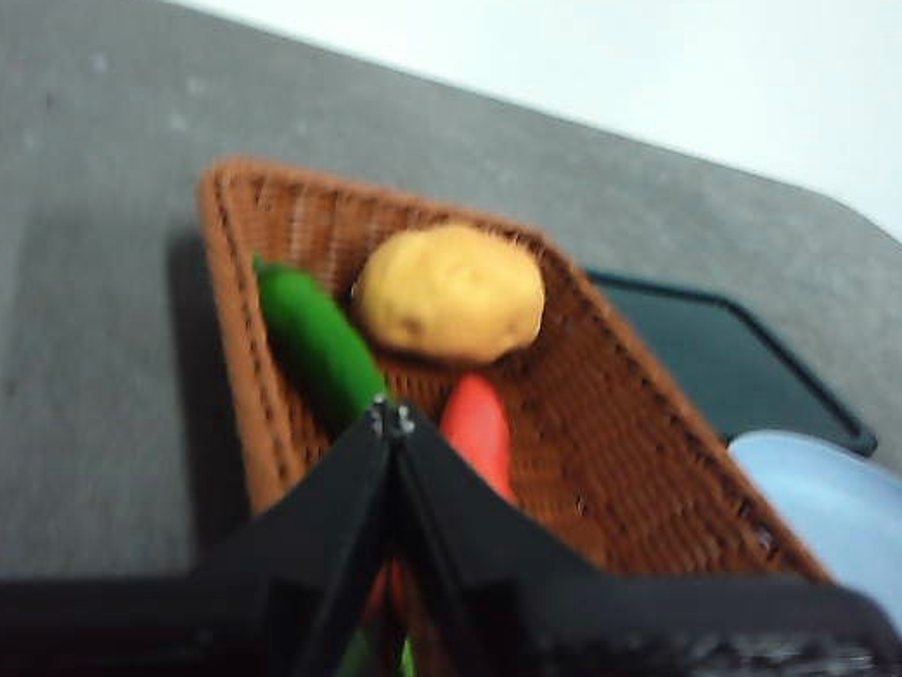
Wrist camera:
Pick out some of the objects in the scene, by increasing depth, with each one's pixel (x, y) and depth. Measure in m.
red toy pepper: [475, 421]; 0.306 m
brown wicker basket: [610, 456]; 0.328 m
yellow toy potato: [451, 293]; 0.328 m
dark green tray: [734, 369]; 0.511 m

